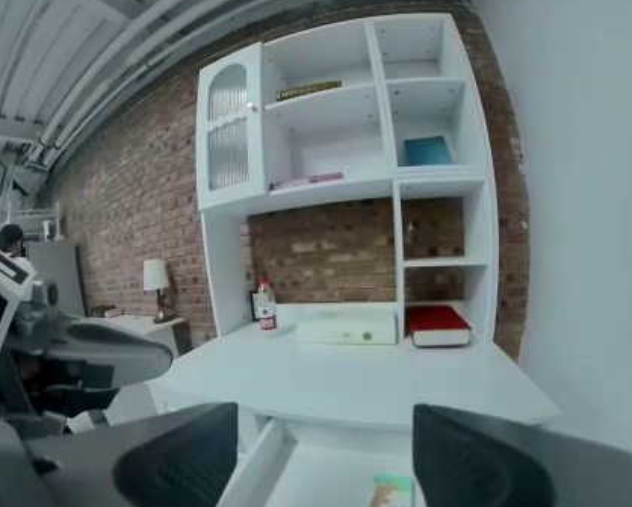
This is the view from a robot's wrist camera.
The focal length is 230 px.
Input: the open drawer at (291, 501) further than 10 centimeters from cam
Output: Yep.
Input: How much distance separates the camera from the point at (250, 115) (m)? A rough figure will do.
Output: Close to 0.76 meters.
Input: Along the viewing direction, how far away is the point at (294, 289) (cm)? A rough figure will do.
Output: About 110 centimeters.
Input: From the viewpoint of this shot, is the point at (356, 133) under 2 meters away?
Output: Yep.
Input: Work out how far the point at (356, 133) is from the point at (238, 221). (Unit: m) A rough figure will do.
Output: The distance is about 0.65 meters.
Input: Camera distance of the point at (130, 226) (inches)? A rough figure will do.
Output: Somewhere near 58 inches.
